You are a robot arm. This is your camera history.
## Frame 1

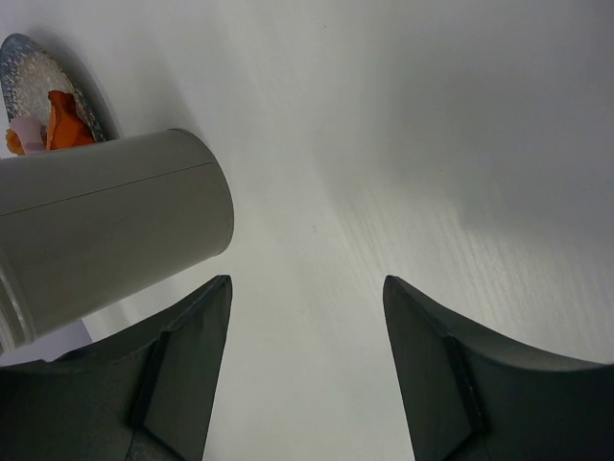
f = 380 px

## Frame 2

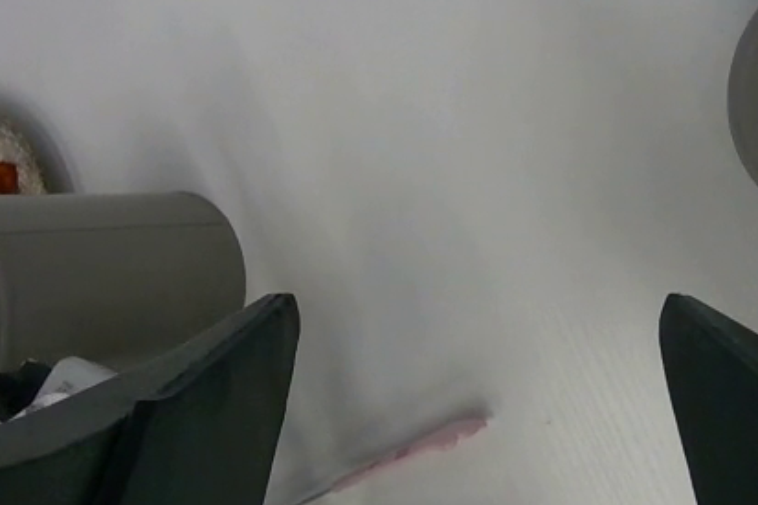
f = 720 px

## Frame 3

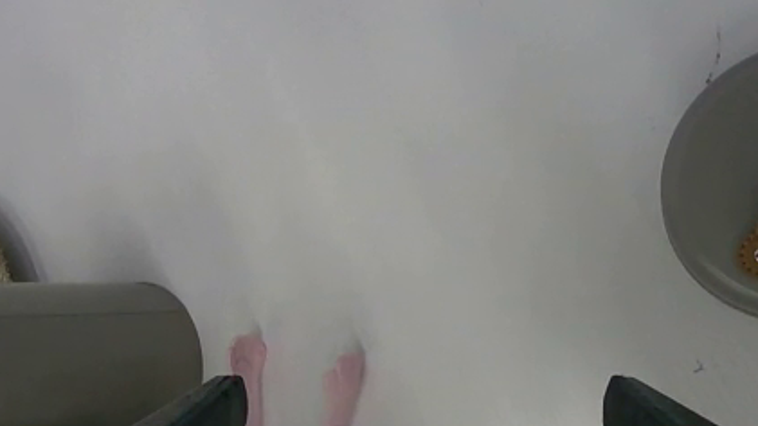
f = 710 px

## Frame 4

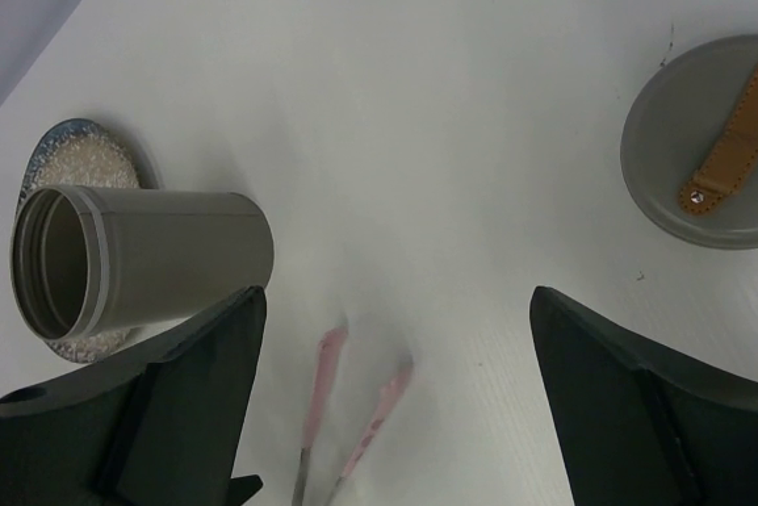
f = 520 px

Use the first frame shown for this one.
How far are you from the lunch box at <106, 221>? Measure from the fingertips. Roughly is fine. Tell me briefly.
My estimate: 13 centimeters.
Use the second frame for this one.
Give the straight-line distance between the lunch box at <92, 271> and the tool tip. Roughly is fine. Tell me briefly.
Something like 27 centimeters.
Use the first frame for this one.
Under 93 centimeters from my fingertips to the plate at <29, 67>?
Yes.
